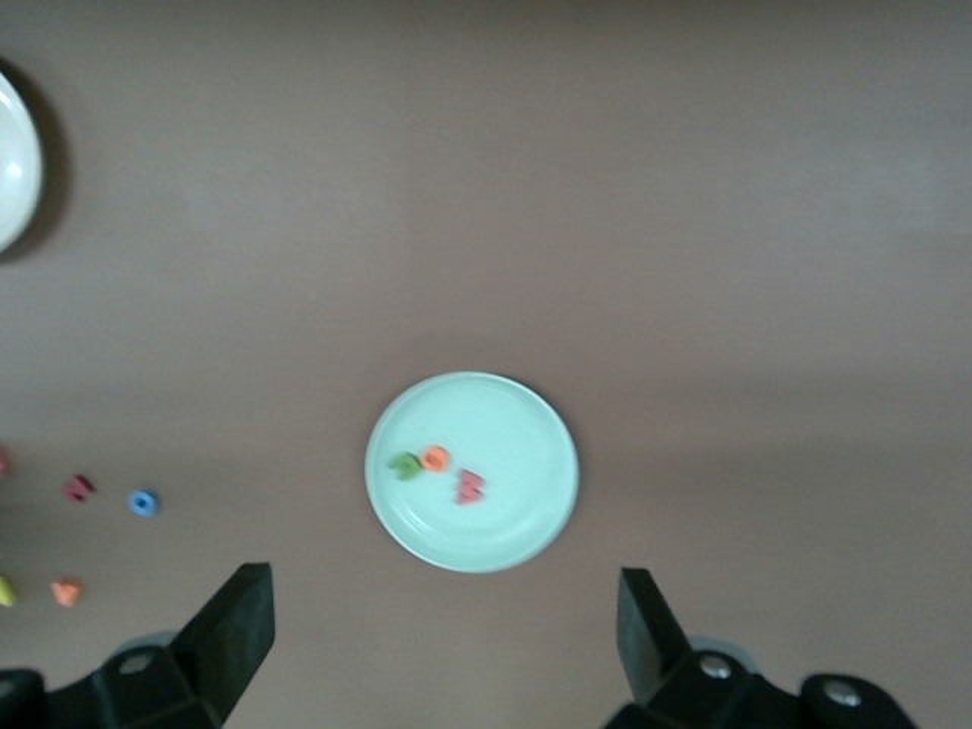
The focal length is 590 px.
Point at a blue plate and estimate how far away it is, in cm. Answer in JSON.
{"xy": [477, 515], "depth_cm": 58.4}
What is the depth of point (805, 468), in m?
0.568
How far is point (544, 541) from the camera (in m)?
0.566
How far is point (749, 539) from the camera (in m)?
0.582
